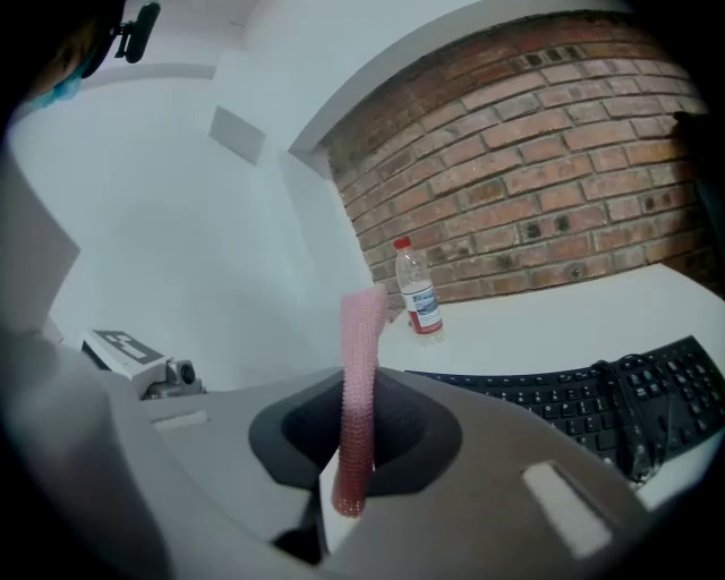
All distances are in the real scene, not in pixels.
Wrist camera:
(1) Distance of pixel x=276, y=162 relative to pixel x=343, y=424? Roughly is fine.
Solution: 67cm
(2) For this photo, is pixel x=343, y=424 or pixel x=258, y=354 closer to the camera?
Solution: Pixel x=343, y=424
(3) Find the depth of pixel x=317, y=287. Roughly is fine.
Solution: 51cm
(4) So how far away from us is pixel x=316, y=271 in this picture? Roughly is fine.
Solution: 51cm
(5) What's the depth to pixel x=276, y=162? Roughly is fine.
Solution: 45cm
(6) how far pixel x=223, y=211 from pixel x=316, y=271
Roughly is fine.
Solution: 38cm
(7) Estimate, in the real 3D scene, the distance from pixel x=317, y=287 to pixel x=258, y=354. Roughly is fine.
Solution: 27cm
